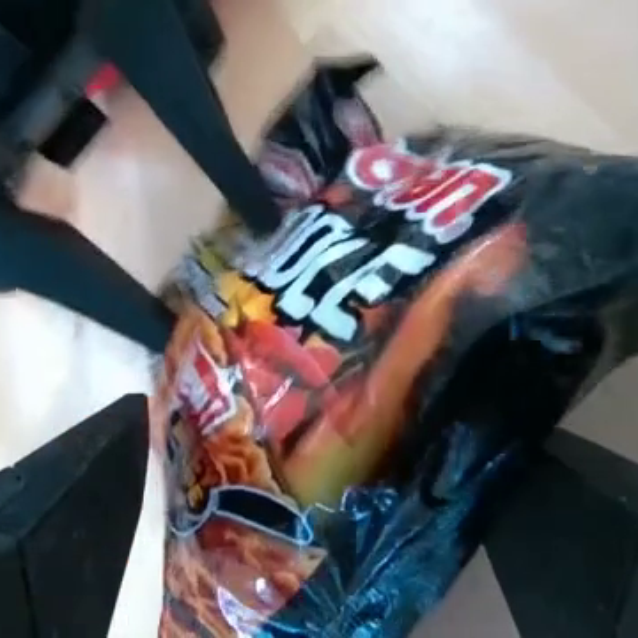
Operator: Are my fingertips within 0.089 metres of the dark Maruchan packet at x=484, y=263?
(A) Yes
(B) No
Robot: (A)
